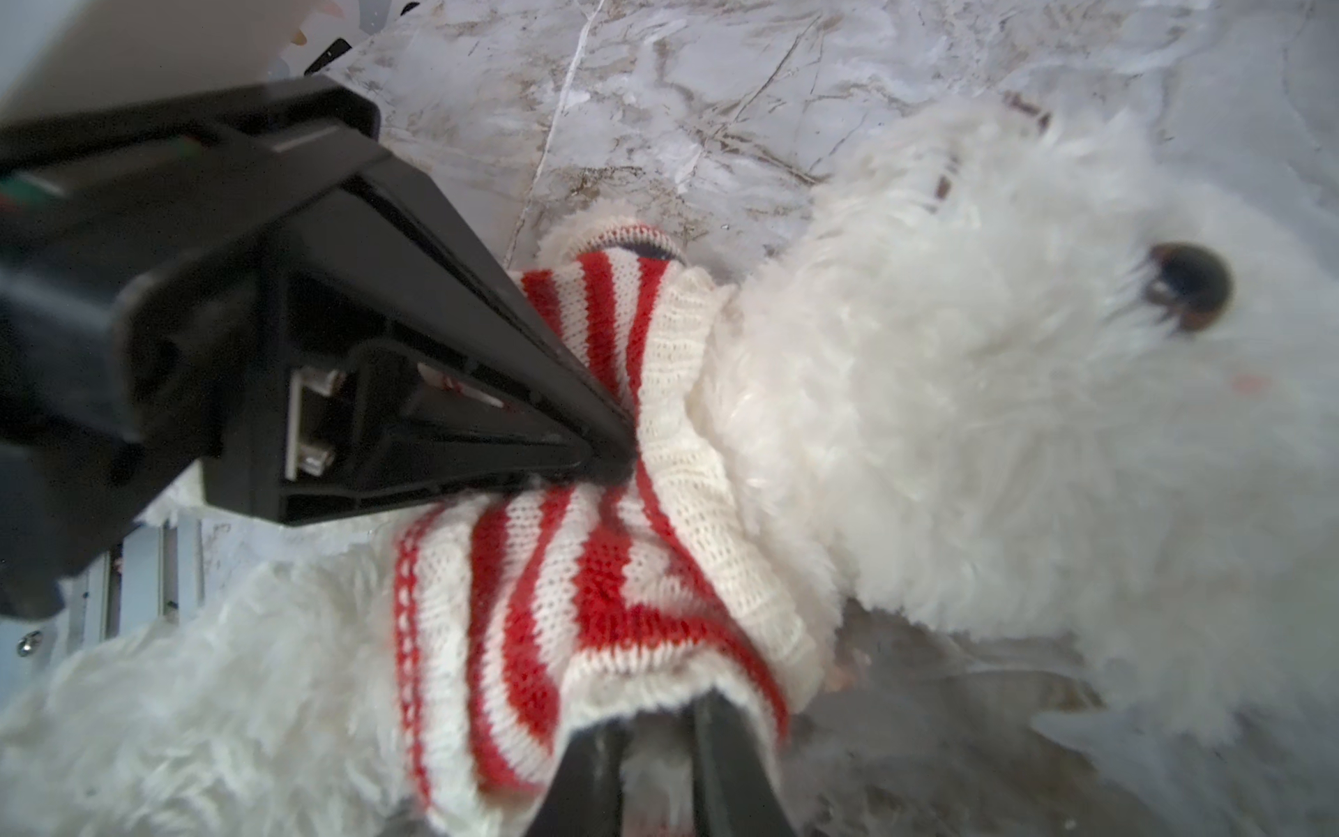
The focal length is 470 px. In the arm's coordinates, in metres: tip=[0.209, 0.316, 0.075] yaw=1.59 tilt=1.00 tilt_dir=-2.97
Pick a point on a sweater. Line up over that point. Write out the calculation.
Sweater: pixel (579, 579)
Spot straight below the gripper: (653, 681)
Error right in the image ≈ -0.010 m
Error up in the image ≈ 0.016 m
Image right, in the arm's axes = (cos(yaw), sin(yaw)) = (cos(1.59), sin(1.59)) = (-0.019, 1.000)
Image up, in the arm's axes = (-sin(yaw), cos(yaw)) = (-1.000, -0.019)
Move = error right × image right + error up × image up = -0.010 × (-0.019, 1.000) + 0.016 × (-1.000, -0.019) = (-0.016, -0.010) m
Goal = tip + move = (0.209, 0.316) + (-0.016, -0.010) = (0.193, 0.306) m
Distance to move = √((-0.016)² + (-0.010)²) = 0.019 m
Lined up already (within 0.02 m)? 0.019 < 0.02, so yes
